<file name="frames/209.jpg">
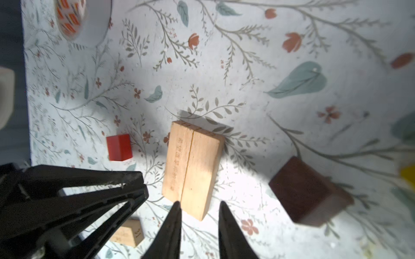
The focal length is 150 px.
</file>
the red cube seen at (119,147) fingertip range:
13.1 cm.
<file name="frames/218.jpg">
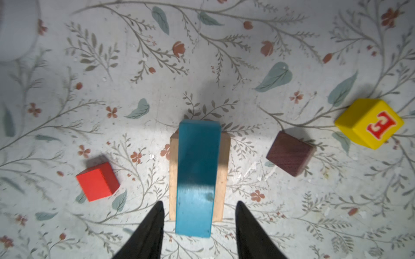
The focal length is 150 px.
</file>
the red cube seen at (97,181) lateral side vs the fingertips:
Left.
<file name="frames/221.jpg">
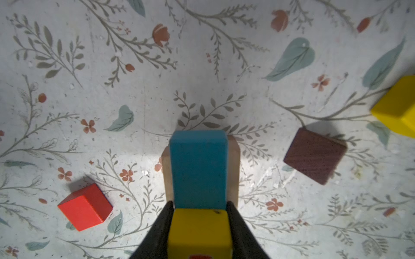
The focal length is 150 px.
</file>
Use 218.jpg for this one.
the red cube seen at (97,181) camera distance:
14.8 cm.
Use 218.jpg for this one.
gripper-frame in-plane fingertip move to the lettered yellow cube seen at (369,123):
13.7 cm to the right; 3.7 cm up.
